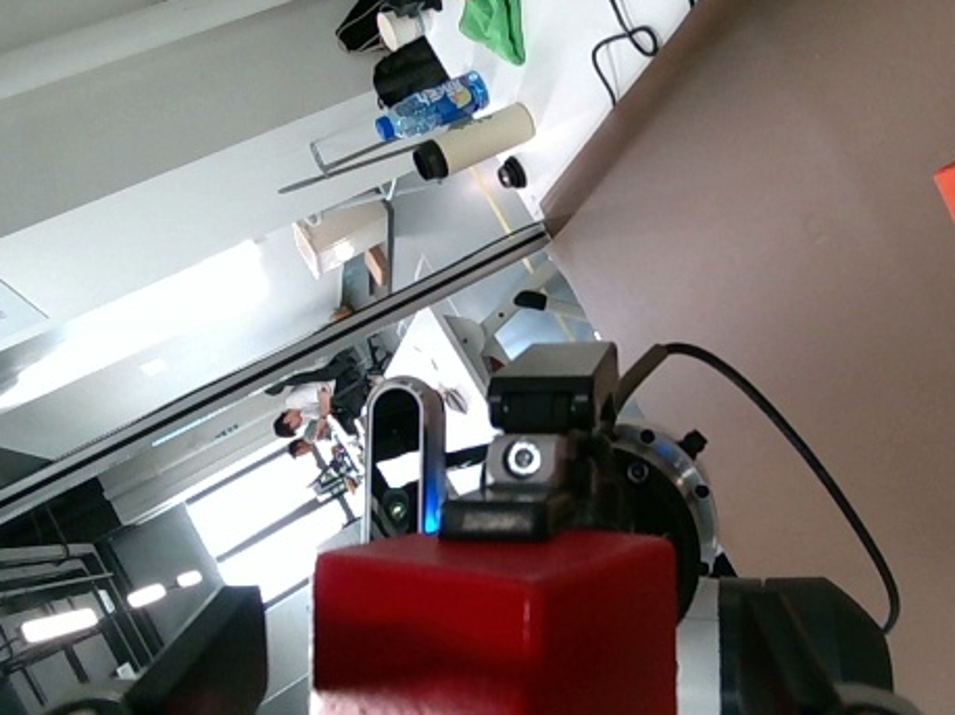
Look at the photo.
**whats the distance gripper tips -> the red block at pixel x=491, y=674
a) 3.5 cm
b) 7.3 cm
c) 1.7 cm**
a

